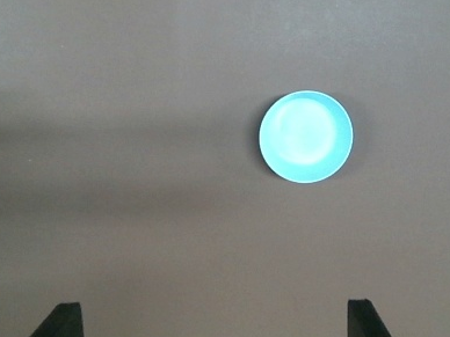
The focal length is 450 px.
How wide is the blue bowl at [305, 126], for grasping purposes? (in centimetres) 11.9 centimetres
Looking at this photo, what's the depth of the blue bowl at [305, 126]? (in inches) 23.8 inches
